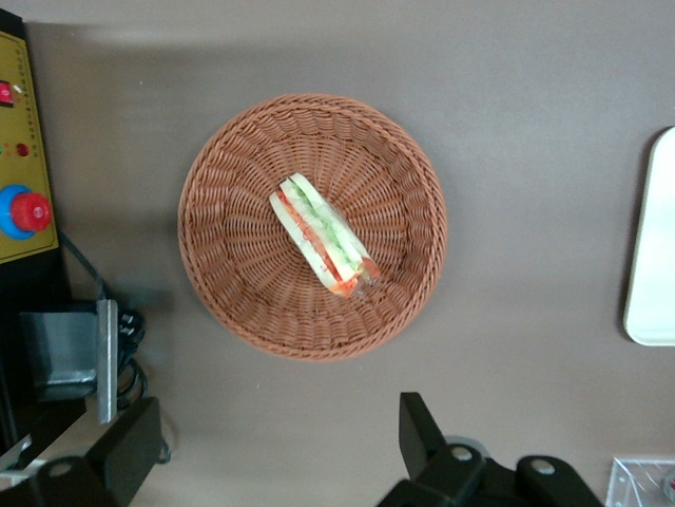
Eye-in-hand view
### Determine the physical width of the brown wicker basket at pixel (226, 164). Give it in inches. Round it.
12 in

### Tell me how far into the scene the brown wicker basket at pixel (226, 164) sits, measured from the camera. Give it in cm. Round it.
45 cm

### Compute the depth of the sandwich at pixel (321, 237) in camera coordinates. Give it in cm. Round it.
39 cm

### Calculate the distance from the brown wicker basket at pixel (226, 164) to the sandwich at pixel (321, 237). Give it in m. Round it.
0.15 m

